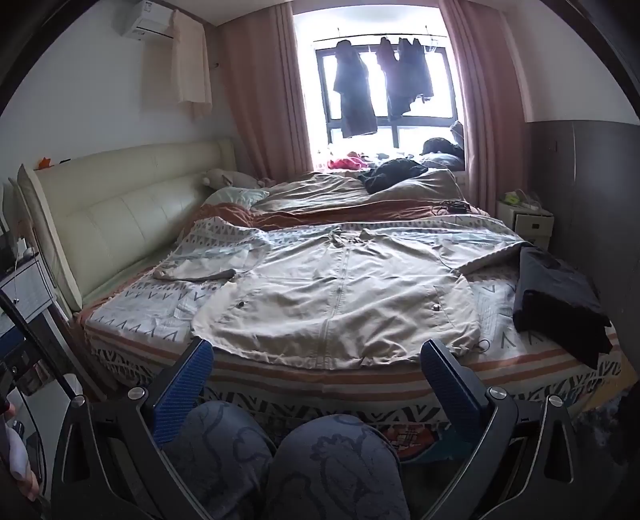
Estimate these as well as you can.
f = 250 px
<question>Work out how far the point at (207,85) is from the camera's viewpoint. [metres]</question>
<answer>The camera is 1.450 metres from the point at (207,85).</answer>
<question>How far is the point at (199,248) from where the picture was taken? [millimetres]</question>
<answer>Looks like 1193 millimetres.</answer>
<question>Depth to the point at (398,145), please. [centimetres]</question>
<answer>That's 268.2 centimetres.</answer>
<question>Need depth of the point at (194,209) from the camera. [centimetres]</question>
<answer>Roughly 151.3 centimetres.</answer>
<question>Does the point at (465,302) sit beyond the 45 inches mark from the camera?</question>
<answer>no</answer>
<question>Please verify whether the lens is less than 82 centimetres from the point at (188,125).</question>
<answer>no</answer>
